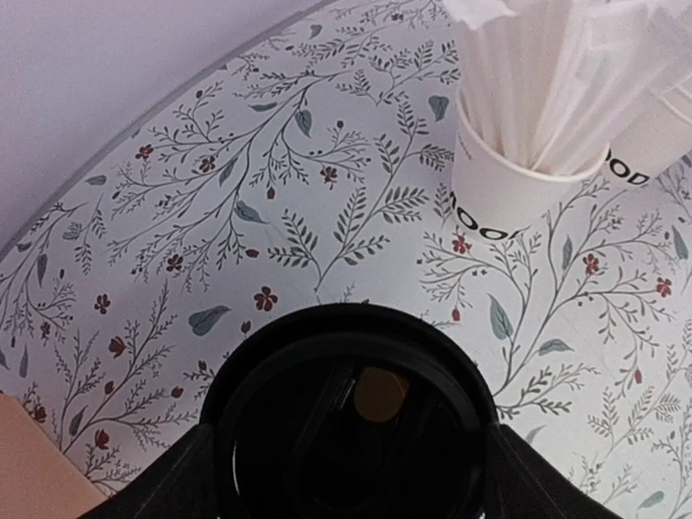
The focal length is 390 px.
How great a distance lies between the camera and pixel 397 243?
272 mm

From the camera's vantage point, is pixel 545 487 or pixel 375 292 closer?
pixel 545 487

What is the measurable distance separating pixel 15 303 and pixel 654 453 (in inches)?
22.03

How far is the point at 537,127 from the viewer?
12.3 centimetres

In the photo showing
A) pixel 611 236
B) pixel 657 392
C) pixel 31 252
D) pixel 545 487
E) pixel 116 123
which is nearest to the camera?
pixel 545 487

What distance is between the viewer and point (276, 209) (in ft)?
0.949

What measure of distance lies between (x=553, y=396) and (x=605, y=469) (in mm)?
72

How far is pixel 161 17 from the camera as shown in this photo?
11.48 inches

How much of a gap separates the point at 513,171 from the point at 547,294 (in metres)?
0.125

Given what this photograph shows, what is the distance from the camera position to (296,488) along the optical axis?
88 millimetres

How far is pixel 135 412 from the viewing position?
24.0 centimetres

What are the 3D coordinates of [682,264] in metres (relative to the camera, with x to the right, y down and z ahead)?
(0.288, 0.006, 0.247)

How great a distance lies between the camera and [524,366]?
0.235 m

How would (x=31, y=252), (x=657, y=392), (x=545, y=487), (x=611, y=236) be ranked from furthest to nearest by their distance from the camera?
1. (x=31, y=252)
2. (x=611, y=236)
3. (x=657, y=392)
4. (x=545, y=487)

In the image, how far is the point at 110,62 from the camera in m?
0.287

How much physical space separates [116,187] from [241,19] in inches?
8.72

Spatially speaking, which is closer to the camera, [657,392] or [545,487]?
[545,487]

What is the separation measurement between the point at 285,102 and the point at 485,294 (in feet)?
0.775

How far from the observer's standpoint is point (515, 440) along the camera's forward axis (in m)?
0.081

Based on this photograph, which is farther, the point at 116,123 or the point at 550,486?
the point at 116,123

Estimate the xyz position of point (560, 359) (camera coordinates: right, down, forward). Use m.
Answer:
(0.147, 0.070, 0.233)

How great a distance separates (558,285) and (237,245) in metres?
0.237

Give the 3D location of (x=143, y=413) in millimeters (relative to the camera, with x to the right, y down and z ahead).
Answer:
(-146, 112, 240)
